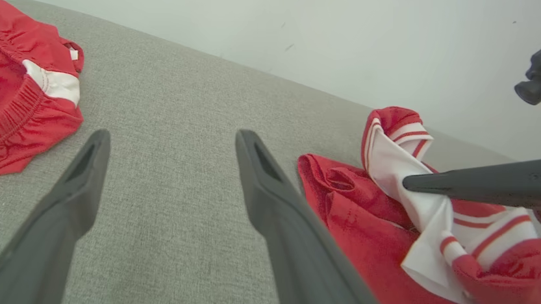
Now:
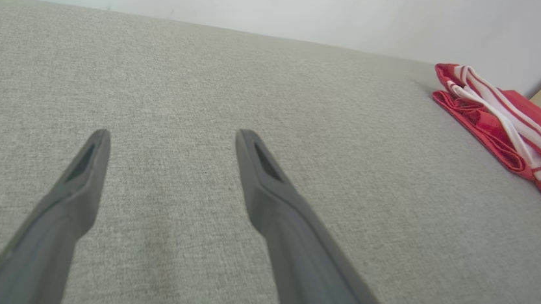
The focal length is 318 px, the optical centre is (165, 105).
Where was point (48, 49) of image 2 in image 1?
[198, 79]
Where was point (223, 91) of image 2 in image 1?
[317, 133]
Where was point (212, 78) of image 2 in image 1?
[310, 123]
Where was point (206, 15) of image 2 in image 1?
[302, 76]
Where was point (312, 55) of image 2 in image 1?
hidden
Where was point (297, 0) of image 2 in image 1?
[390, 78]
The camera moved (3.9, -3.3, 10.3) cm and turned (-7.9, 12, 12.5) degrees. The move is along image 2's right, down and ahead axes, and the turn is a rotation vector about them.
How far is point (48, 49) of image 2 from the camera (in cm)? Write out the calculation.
In image 1: (198, 79)
Lens distortion: small
With the camera's turn undone = (198, 79) rotated by (7.9, -12, -12.5) degrees = (120, 35)
Disparity in x = 120 - 48 = 72 px
Pixels from centre = 120 - 165 = -45 px
Depth = (focal length × move right - pixels from centre × move ahead) / disparity = (318 × 3.9 - (-45) × 10.3) / 72 = (1240.2 - (-463.5)) / 72 = 1703.7 / 72 = 23.7 cm
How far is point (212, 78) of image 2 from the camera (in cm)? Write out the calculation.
In image 1: (310, 123)
Lens distortion: small
With the camera's turn undone = (310, 123) rotated by (7.9, -12, -12.5) degrees = (233, 57)
Disparity in x = 233 - 212 = 21 px
Pixels from centre = 233 - 165 = 68 px
Depth = (focal length × move right - pixels from centre × move ahead) / disparity = (318 × 3.9 - 68 × 10.3) / 21 = (1240.2 - 700.4) / 21 = 539.8 / 21 = 25.7 cm
